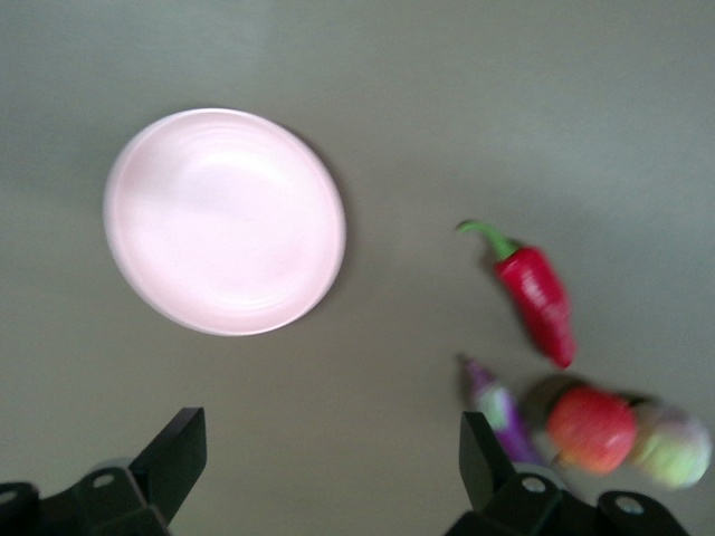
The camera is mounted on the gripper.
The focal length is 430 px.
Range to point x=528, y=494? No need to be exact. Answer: 10 centimetres
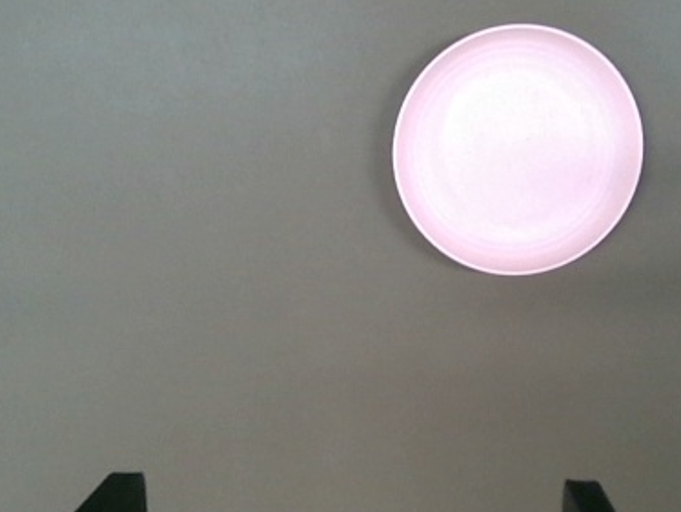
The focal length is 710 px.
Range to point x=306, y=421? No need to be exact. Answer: 65 centimetres
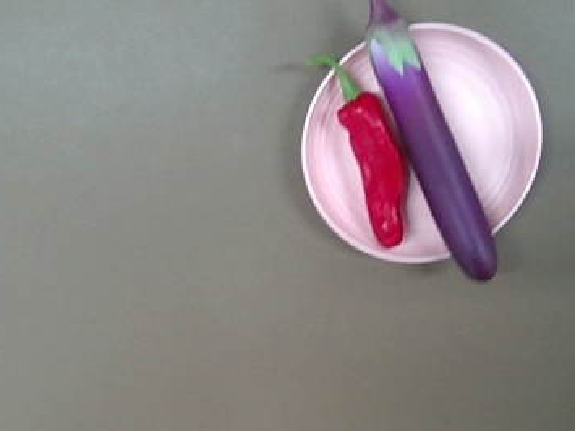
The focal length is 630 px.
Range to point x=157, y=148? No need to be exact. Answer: 58 centimetres
